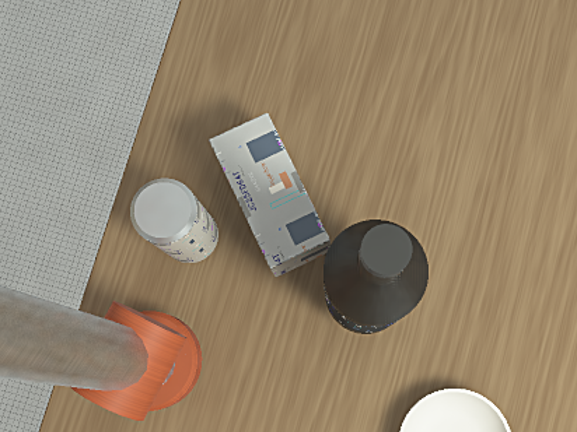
Which one is closer up, the bottle at pixel [374, 285] or the can at pixel [174, 220]?
=> bottle
Which one is closer up, point [97, 143] or the box at pixel [270, 195]?
=> box at pixel [270, 195]
Which one is closer up, point [422, 281] or point [161, 403]?
=> point [422, 281]
Which one is closer up, point [137, 379] or point [77, 401]?
=> point [137, 379]
What's the range from the camera to point [258, 195] in inches? Leave out the unit.
=> 28.4
Could you estimate how far point [163, 207] is from the camera in inches? Leave out the unit.
=> 26.0
